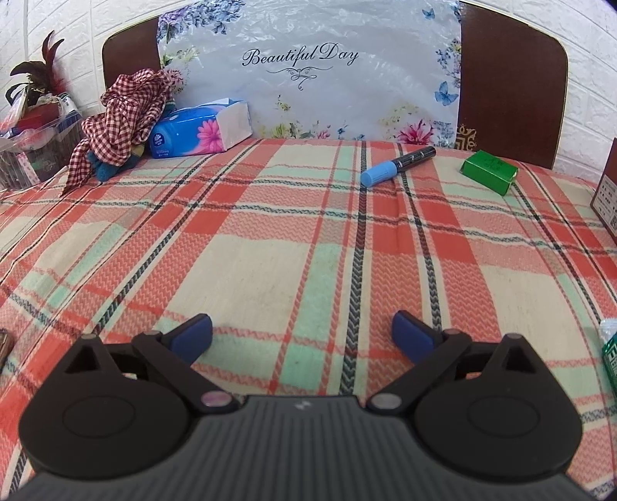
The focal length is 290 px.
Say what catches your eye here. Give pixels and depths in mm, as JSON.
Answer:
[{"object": "dark brown headboard", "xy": [513, 89], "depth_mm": 291}, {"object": "green box", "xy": [491, 172], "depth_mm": 259}, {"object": "flowered plastic sheet", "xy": [309, 77], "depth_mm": 361}, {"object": "marker", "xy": [397, 165], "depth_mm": 276}, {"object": "red checked cloth", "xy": [123, 116], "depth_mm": 306}, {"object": "blue tissue pack", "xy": [201, 129], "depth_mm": 343}]

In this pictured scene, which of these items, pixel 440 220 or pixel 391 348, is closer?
pixel 391 348

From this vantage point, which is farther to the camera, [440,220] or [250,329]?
[440,220]

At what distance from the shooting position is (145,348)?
0.078 metres

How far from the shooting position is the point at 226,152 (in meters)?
0.360

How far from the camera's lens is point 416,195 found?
253 millimetres

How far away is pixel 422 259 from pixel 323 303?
0.078m

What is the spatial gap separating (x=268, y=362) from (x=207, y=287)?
6.7cm

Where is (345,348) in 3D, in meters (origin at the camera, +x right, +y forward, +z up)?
(0.022, 0.134, -0.049)

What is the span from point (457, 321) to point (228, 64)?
438mm

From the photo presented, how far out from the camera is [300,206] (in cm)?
24.1

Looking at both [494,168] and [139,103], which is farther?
[139,103]

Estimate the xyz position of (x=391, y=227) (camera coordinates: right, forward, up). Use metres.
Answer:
(0.071, 0.214, 0.017)

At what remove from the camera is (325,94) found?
372 millimetres

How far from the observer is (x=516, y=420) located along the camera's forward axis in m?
0.042

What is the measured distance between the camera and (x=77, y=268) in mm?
188

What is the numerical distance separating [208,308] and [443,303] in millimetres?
138

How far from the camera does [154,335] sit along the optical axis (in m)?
0.088
